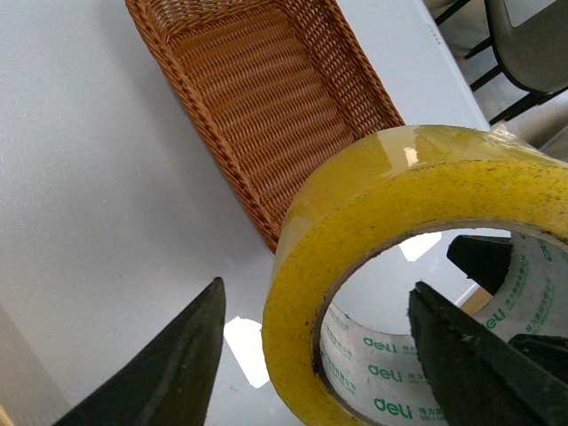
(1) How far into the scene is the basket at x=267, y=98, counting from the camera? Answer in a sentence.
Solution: Relative to the camera, the basket at x=267, y=98 sits at a depth of 45.1 cm.
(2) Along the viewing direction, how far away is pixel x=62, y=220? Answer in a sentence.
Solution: From the lens, pixel x=62, y=220 is about 34.3 cm away.
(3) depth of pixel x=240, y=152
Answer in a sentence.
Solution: The camera's distance to pixel x=240, y=152 comes out to 41.8 cm.
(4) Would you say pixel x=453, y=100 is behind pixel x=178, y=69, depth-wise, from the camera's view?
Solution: Yep.
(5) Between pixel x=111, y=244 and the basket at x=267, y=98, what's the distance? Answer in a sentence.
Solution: Between pixel x=111, y=244 and the basket at x=267, y=98, the distance is 25.4 cm.
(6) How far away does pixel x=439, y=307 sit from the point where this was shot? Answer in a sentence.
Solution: Pixel x=439, y=307 lies at roughly 8.7 cm from the camera.
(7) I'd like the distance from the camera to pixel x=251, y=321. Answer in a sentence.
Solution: As far as I can tell, pixel x=251, y=321 is 39.3 cm from the camera.
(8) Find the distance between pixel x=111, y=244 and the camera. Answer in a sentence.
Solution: Pixel x=111, y=244 is at a depth of 35.6 cm.
